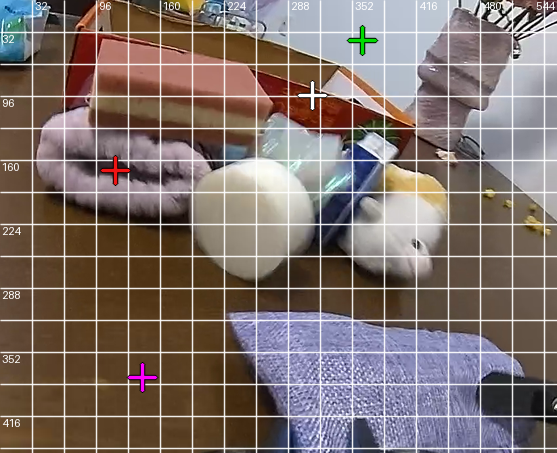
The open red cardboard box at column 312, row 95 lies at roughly 42.3 centimetres from the camera.
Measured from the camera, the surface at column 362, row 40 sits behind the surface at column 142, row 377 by 128.9 centimetres.
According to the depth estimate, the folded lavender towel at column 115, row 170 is 26.4 centimetres from the camera.
